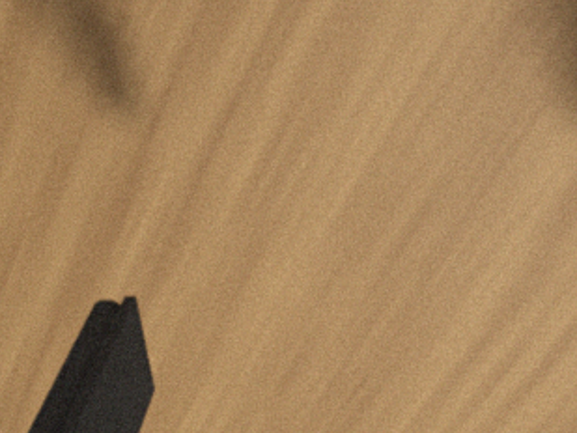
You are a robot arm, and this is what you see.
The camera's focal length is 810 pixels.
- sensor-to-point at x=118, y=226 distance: 17 centimeters
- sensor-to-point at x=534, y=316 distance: 17 centimeters
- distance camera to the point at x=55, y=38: 14 centimeters
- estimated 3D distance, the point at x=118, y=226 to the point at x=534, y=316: 9 centimeters
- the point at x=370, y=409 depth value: 19 centimeters
